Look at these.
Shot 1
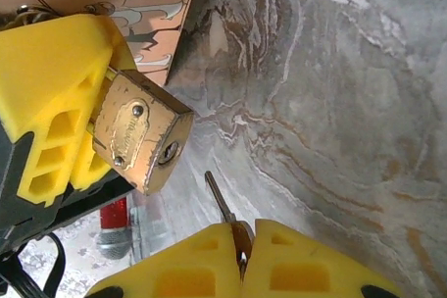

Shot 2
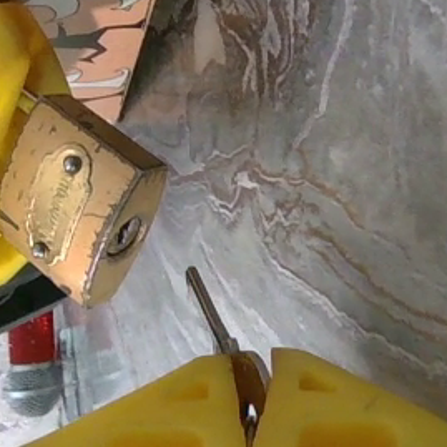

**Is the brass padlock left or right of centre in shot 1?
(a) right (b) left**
b

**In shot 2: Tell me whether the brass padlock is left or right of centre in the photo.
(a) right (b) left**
b

